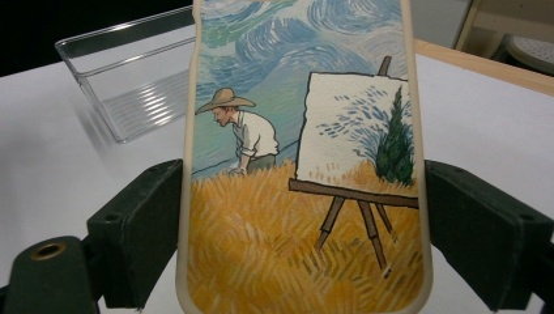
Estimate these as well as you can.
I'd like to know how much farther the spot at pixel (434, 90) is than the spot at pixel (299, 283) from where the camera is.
Approx. 232 millimetres
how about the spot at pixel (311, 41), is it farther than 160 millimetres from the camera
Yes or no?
No
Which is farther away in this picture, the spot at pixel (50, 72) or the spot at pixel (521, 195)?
The spot at pixel (50, 72)
